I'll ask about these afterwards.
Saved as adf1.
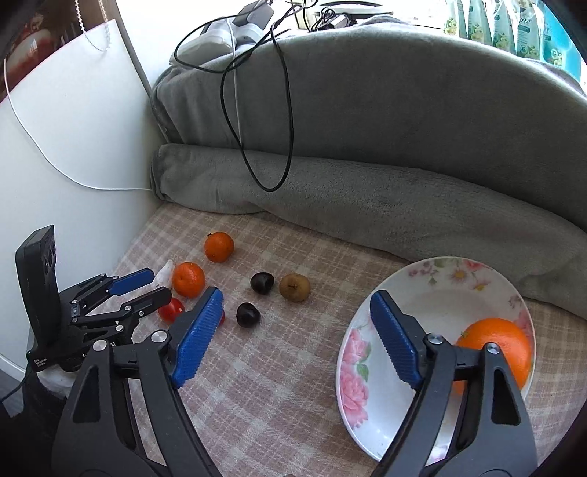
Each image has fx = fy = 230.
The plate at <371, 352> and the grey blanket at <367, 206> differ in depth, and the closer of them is the plate.
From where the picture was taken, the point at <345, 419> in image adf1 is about 10.9 cm away.
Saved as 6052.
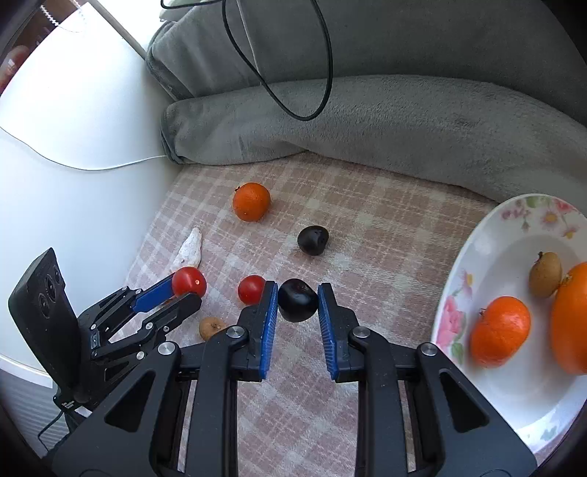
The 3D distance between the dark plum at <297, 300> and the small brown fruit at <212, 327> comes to 9.5 cm.
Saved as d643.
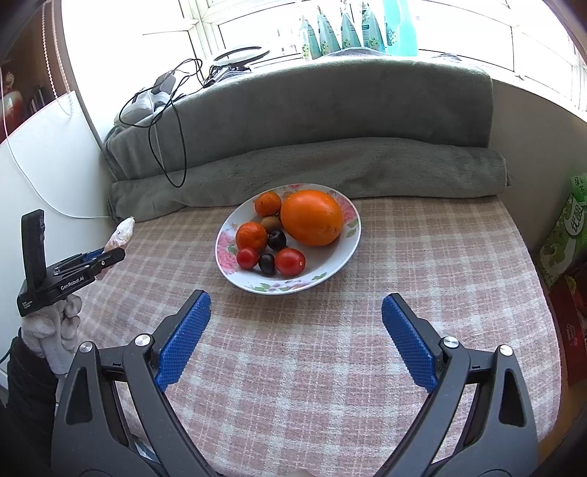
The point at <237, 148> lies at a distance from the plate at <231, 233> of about 16.2 cm.
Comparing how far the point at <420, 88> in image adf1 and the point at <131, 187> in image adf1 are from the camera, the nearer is the point at <420, 88> in image adf1.
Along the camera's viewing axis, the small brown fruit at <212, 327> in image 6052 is 16.5 cm out.
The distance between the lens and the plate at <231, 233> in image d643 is 29.5 cm.
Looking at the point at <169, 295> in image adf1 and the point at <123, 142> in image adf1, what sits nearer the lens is the point at <169, 295> in image adf1.
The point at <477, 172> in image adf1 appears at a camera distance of 14.9 cm.
